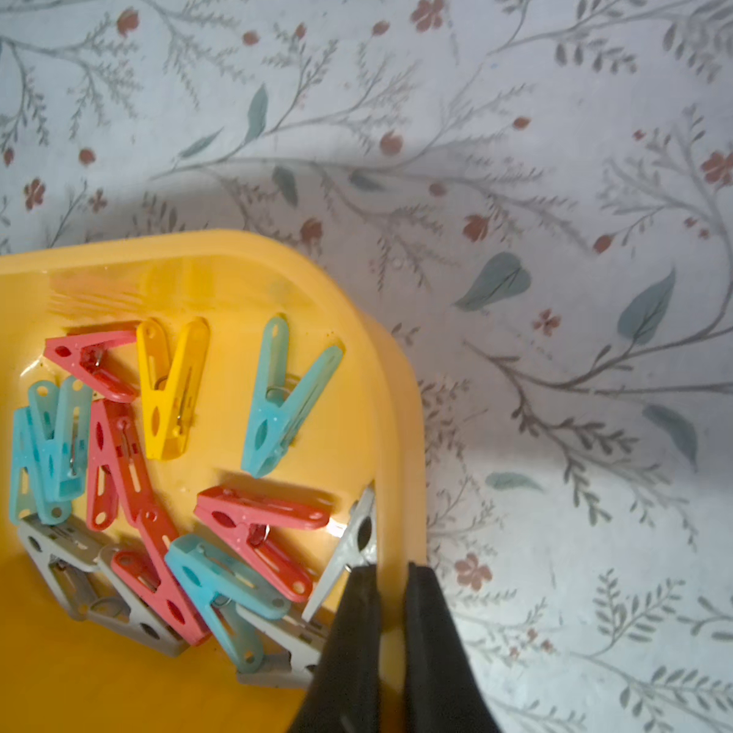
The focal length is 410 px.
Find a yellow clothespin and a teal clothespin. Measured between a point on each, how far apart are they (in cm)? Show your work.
Yellow clothespin: pixel (170, 385), depth ≈ 17.4 cm
Teal clothespin: pixel (219, 581), depth ≈ 16.4 cm
Gap across the image ≈ 7.7 cm
Depth gap = 17.4 - 16.4 = 1.0 cm
Straight-line distance = √(gap across the image² + depth gap²) = √(7.7² + 1.0²) = 7.8 cm
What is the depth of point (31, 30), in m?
0.249
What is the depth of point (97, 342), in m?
0.191
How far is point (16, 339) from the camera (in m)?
0.207
